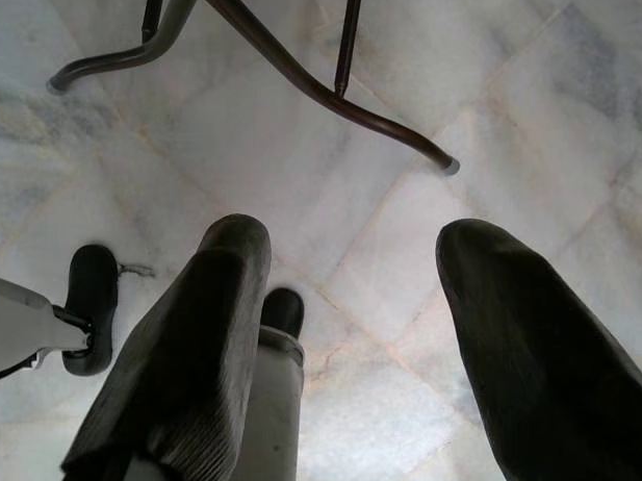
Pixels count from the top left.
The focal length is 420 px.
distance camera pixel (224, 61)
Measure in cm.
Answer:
65.4 cm
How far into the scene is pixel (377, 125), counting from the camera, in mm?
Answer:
546 mm
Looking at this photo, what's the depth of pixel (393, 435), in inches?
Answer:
25.8 in
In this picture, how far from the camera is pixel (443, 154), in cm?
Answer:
64.2 cm
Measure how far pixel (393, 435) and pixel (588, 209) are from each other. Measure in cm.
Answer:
47.4 cm
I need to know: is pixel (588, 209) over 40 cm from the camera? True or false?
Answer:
true
